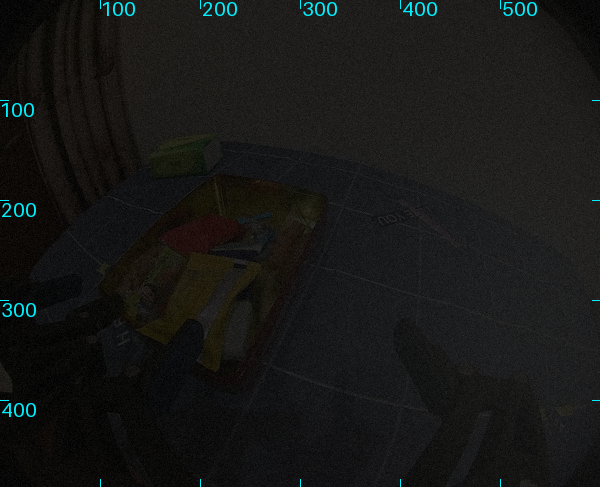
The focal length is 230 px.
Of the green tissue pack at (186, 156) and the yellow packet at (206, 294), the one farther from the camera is the green tissue pack.
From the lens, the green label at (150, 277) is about 187 millimeters away.
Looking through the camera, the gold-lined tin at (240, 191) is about 322 millimeters away.
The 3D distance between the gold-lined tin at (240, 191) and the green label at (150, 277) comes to 186 millimeters.
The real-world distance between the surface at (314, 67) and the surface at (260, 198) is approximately 312 millimeters.
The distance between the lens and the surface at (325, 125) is 429 millimeters.
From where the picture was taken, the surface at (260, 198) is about 319 millimeters away.
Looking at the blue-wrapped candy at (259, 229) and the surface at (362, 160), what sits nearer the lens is the blue-wrapped candy at (259, 229).
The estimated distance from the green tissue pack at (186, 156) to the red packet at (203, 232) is 237 millimeters.
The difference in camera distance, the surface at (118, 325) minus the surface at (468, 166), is -161 millimeters.
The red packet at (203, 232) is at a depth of 236 millimeters.
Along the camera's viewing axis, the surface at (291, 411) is 156 millimeters out.
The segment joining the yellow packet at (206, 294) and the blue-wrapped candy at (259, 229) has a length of 117 millimeters.
